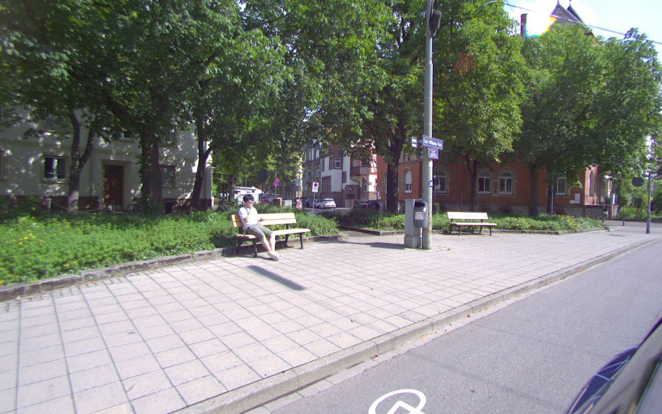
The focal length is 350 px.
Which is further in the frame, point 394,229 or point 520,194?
point 520,194

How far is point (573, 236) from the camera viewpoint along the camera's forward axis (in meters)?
14.5

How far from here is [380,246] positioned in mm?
9442

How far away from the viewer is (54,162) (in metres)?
21.3

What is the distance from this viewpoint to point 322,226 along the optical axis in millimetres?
10838

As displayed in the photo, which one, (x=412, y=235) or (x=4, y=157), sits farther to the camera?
(x=4, y=157)

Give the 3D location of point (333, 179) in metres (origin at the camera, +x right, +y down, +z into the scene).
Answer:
(0.36, -4.53, 59.30)

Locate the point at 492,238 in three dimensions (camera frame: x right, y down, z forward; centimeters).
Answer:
(579, 108, 1265)

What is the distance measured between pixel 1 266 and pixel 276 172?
44.8m

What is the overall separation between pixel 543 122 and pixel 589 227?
6.06 m

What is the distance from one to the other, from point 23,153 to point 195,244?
20064 millimetres

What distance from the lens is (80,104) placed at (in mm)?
9184

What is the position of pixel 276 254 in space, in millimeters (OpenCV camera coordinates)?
(-1097, 929, 7034)

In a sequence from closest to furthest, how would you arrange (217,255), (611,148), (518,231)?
(217,255) → (518,231) → (611,148)

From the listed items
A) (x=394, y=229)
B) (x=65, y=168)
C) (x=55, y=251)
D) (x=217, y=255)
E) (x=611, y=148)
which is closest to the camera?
(x=55, y=251)

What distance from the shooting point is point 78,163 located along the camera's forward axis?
1901cm

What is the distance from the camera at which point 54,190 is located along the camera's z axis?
21.1m

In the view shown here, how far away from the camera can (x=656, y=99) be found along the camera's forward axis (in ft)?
51.1

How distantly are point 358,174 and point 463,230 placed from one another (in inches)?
1644

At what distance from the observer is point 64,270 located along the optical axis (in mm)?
4927

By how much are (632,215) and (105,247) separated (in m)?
40.4

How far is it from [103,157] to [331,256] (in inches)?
871

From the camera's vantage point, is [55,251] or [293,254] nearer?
[55,251]
